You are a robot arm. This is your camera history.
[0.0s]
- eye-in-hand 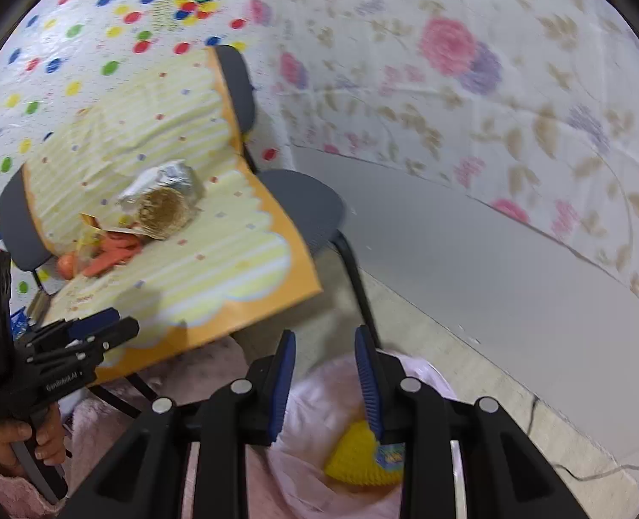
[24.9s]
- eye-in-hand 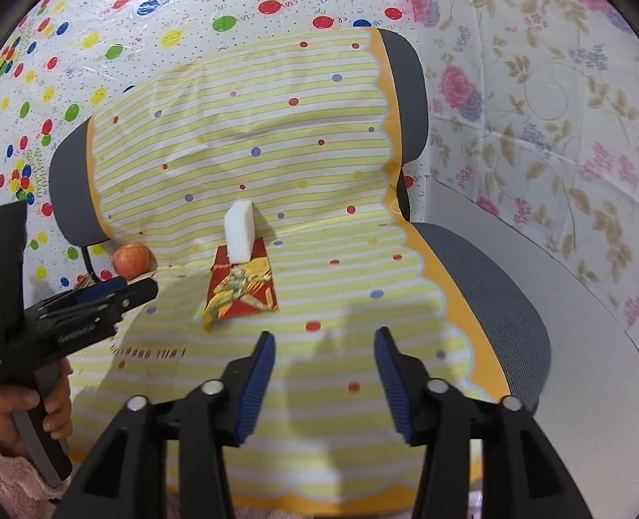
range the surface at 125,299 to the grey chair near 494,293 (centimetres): 34
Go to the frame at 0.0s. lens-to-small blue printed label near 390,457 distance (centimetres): 30
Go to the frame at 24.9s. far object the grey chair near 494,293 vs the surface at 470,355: grey chair near 494,293
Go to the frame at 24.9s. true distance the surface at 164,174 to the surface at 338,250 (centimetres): 31
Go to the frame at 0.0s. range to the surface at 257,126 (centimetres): 78
